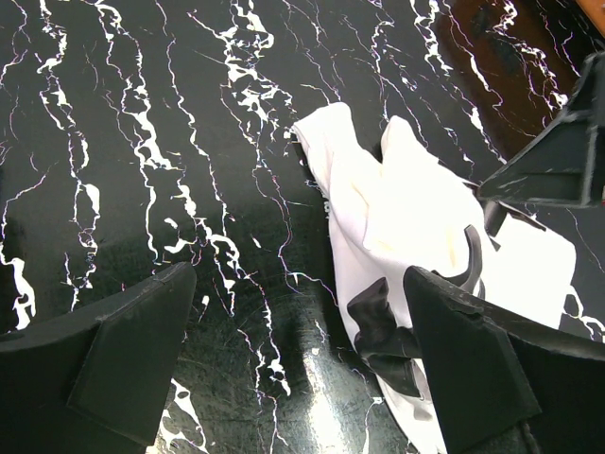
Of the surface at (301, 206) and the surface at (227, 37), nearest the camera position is the surface at (301, 206).
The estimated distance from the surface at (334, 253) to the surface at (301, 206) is 6.1 cm.
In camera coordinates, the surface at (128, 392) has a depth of 9.6 cm.
